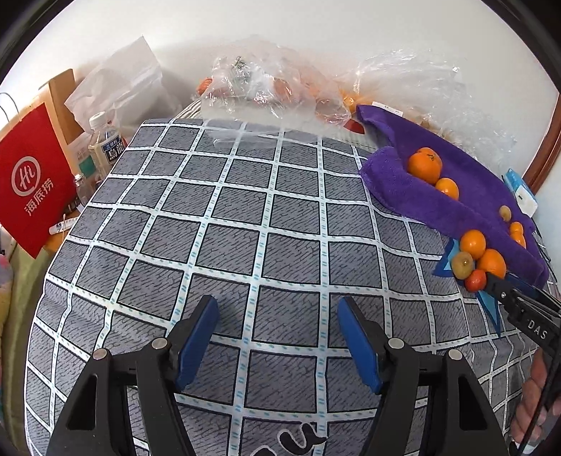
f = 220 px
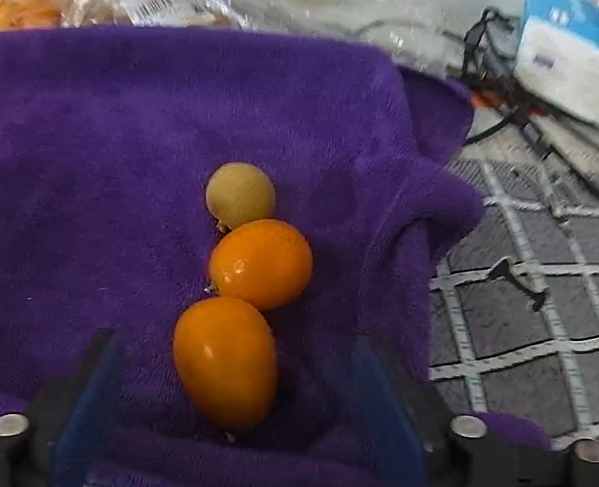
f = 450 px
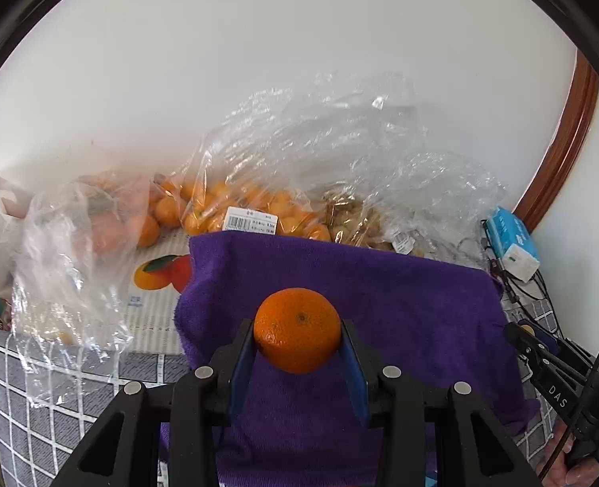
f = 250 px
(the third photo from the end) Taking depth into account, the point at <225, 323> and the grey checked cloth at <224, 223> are 69 millimeters apart.
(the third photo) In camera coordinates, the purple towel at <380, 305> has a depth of 234 millimeters.
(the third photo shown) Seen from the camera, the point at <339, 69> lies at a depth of 238 millimeters.
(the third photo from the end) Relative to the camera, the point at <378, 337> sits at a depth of 74 millimeters.
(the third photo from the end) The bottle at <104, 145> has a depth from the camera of 232 millimeters.
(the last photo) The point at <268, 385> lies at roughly 164 millimeters from the camera.
